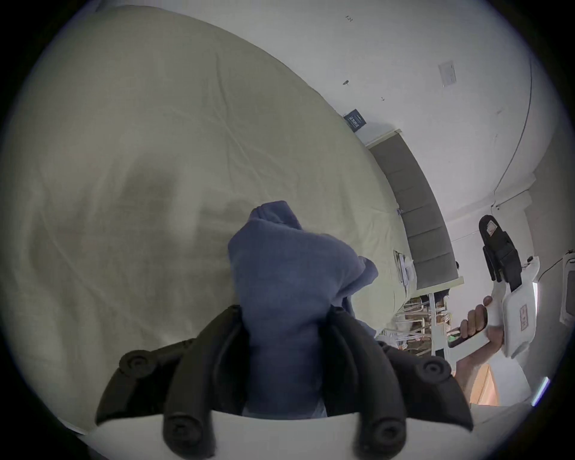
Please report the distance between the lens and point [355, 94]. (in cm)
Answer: around 80.5 cm
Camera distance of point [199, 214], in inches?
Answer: around 4.9 in
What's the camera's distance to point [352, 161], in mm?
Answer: around 554 mm
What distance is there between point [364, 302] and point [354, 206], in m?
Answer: around 0.226 m
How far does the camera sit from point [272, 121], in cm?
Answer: around 25.3 cm
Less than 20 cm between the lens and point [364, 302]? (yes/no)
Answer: no
